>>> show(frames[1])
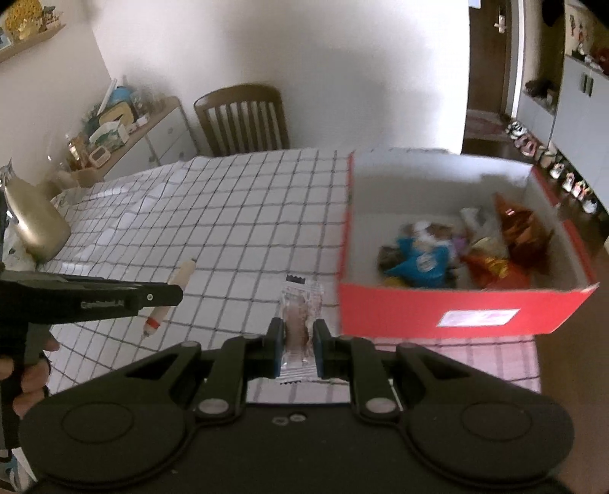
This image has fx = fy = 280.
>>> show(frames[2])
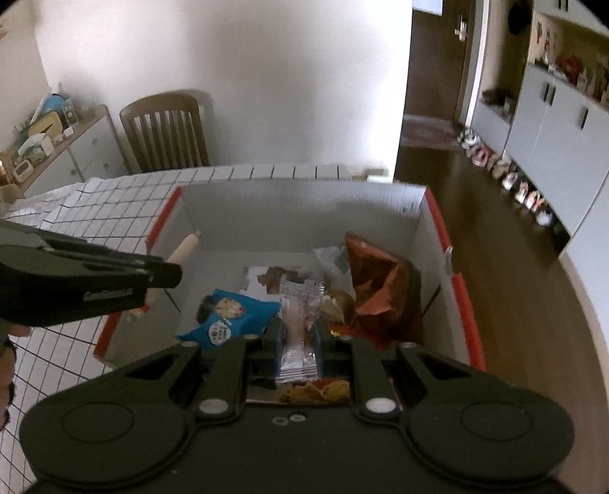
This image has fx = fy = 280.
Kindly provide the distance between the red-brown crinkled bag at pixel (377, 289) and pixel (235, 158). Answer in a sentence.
My estimate is 112.3cm.
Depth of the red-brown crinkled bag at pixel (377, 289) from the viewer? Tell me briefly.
About 20.9cm from the camera.
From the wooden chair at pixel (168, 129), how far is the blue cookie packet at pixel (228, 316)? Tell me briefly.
Looks like 110.2cm.
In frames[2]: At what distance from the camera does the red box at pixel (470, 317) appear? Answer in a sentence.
I'd estimate 17.0cm.
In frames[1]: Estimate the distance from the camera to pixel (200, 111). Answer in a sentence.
The camera is 108.5cm from pixel (200, 111).
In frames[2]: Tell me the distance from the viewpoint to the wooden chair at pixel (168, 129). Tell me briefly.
Roughly 101.6cm from the viewpoint.
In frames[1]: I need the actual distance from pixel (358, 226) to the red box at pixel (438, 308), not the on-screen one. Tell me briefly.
Straight line: 20.5cm.
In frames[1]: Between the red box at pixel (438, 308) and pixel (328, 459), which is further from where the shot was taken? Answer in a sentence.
My answer is the red box at pixel (438, 308).
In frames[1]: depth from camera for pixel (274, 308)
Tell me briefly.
Roughly 34.4cm from the viewpoint.
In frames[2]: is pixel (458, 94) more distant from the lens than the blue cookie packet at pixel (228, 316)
yep
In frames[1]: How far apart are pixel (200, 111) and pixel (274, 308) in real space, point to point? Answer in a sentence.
I get 111.4cm.
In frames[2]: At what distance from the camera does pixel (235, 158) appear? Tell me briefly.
About 117.2cm.
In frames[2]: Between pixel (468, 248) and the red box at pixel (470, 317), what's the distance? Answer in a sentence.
They're about 140.7cm apart.
